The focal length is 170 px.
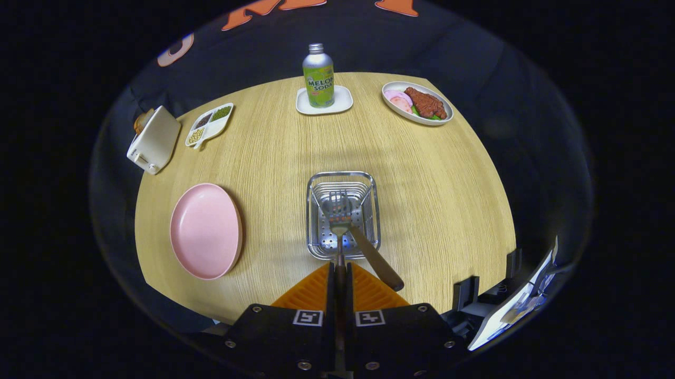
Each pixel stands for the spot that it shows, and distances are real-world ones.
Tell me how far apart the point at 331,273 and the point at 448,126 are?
1.492 ft

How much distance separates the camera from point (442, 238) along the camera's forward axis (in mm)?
247

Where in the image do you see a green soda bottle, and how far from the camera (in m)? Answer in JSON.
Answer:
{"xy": [318, 76], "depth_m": 0.255}

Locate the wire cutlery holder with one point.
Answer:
(326,239)

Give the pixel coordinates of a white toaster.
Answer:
(154,139)

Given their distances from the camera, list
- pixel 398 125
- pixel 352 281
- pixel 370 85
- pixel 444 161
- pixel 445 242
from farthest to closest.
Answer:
pixel 370 85
pixel 398 125
pixel 444 161
pixel 445 242
pixel 352 281

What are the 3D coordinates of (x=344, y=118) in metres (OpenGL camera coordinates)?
(0.005, 0.201, -0.349)

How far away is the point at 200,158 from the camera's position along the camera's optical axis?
32.0 centimetres

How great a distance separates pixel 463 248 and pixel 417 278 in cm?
10.5

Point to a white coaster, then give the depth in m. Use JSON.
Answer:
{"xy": [343, 100], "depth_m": 0.367}

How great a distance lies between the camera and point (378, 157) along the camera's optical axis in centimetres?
30.6

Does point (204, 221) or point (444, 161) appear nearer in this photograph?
point (204, 221)

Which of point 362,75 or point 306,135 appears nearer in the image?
point 306,135

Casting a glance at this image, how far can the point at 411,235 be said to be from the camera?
9.90 inches

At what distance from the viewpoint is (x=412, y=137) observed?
32.6 cm

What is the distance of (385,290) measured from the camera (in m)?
0.093

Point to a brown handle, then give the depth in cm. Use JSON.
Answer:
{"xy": [377, 259], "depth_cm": 12.6}

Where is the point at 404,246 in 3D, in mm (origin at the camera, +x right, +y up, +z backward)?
(95, -89, -245)

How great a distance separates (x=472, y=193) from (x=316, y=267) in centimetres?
32.8

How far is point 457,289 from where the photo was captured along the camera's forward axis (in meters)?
0.204

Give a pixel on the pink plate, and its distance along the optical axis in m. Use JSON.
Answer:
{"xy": [205, 230], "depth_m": 0.249}

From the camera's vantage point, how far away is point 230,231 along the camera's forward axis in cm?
25.0

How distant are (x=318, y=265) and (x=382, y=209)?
141 millimetres
